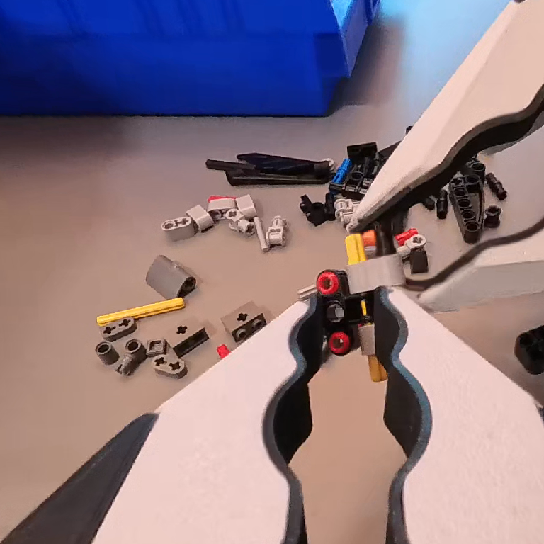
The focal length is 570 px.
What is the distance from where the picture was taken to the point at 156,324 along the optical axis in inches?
10.55

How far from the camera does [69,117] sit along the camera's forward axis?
0.416 meters

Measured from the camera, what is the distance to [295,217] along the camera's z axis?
0.298m

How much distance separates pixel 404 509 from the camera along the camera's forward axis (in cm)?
7.1

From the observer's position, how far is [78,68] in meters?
0.379
